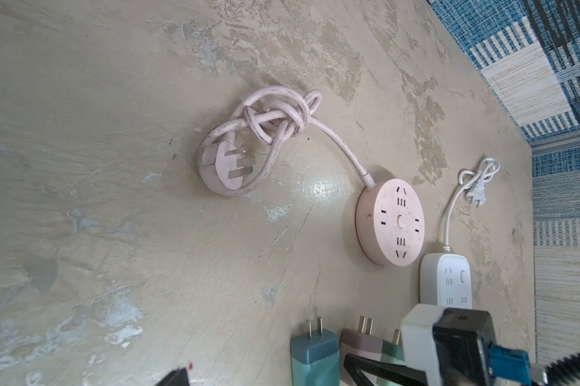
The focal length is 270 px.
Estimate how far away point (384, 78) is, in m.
0.387
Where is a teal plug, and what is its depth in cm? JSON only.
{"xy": [313, 347], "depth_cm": 23.6}
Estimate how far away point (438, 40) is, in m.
0.505
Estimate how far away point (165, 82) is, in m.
0.213
